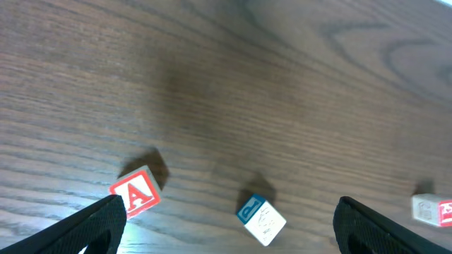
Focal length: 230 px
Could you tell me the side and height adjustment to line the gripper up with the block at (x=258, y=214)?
2.9 cm right and 9.1 cm down.
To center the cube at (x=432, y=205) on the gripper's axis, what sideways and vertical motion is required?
24.9 cm right and 13.5 cm down.
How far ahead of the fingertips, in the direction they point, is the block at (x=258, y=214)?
8.2 cm.
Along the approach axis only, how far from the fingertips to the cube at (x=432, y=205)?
13.5 cm.
